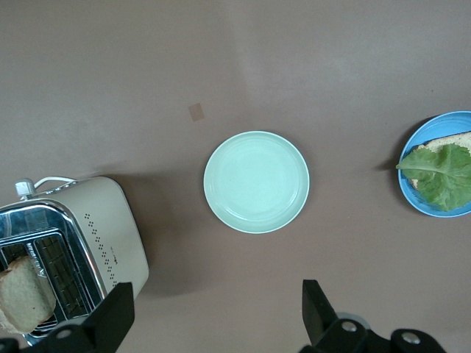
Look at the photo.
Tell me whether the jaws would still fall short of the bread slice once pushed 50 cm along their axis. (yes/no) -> No
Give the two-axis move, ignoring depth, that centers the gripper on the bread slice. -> Left: 29.9 cm, down: 13.0 cm
